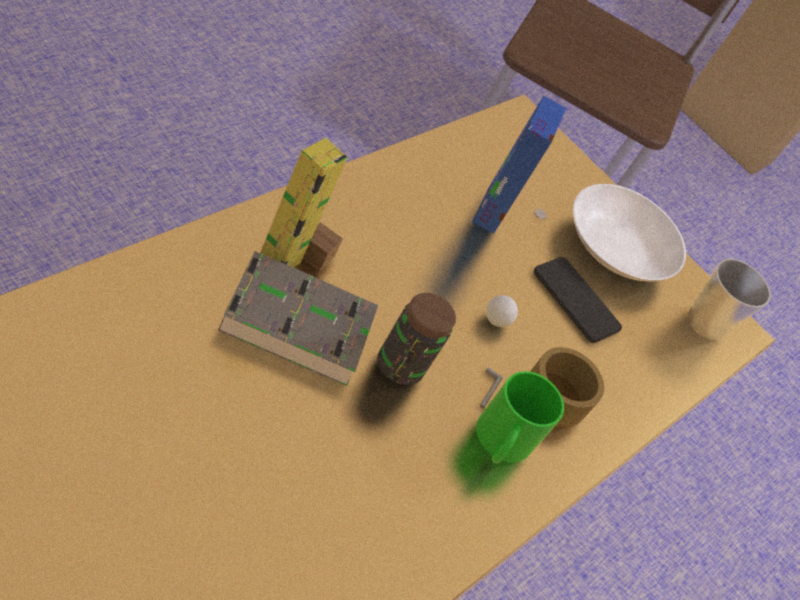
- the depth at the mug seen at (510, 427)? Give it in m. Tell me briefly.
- 1.3 m or so.
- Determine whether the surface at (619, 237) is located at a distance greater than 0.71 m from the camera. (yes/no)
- Yes
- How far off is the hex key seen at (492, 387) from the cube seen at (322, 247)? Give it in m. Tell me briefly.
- Roughly 0.3 m.
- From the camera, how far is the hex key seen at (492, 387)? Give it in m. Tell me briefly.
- 1.4 m.
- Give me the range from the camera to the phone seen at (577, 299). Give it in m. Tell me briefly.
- I'd estimate 1.6 m.
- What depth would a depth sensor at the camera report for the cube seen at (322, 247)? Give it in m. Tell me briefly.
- Its depth is about 1.4 m.
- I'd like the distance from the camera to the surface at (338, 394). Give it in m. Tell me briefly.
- Around 1.3 m.
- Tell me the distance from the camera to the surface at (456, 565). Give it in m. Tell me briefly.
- Looks like 1.2 m.
